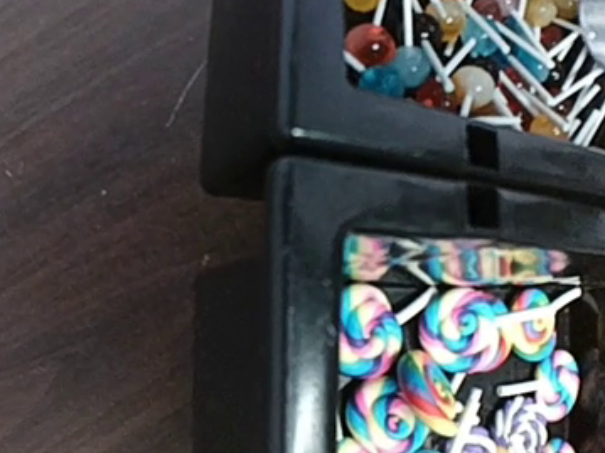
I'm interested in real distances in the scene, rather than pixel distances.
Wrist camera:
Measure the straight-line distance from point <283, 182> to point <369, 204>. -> 1.3 cm
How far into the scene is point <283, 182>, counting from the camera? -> 7.7 cm
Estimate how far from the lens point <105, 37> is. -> 22.8 cm
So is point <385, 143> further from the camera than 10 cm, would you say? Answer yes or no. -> no
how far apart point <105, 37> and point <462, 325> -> 18.6 cm
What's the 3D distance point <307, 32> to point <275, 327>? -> 4.2 cm
